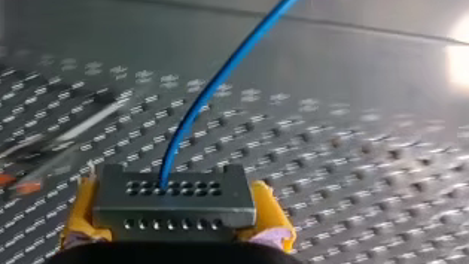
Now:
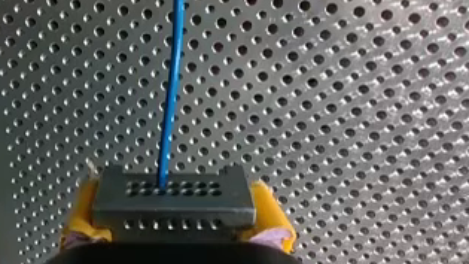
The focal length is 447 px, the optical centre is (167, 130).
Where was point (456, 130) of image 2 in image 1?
out of view
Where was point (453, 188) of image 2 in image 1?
out of view
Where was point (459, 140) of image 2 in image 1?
out of view
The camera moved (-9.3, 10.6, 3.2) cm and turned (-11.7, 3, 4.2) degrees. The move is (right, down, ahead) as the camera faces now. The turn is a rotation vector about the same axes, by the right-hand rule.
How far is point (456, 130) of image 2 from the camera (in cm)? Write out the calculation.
In image 1: out of view, so can't triangulate
Depth by eye ≈ 36.8 cm
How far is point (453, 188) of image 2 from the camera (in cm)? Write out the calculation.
In image 1: out of view, so can't triangulate
Depth by eye ≈ 39.3 cm
